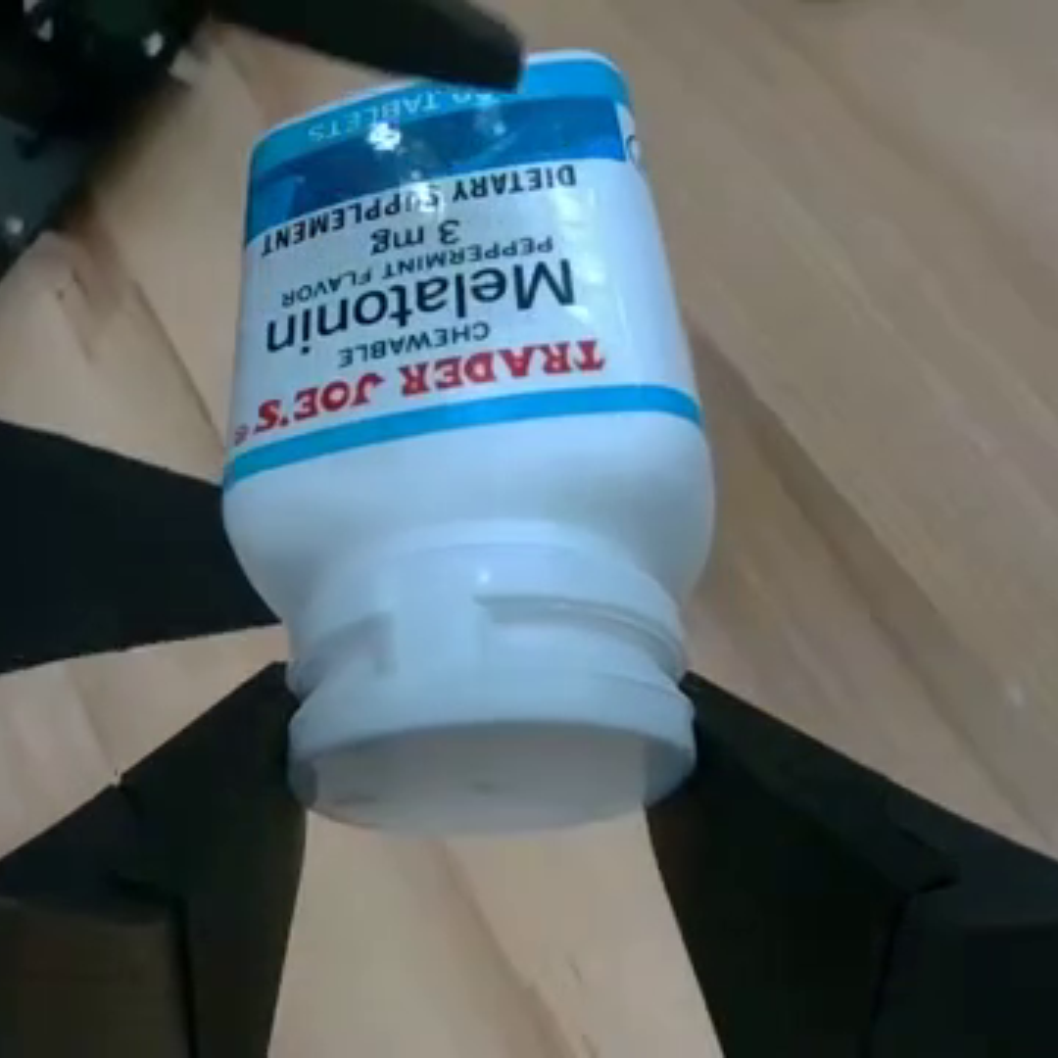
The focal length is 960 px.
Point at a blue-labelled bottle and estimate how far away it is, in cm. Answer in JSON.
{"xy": [459, 351], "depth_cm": 9.1}
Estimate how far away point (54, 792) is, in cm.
44.9
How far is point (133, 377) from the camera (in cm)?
42.9
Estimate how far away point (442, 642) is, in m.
0.080
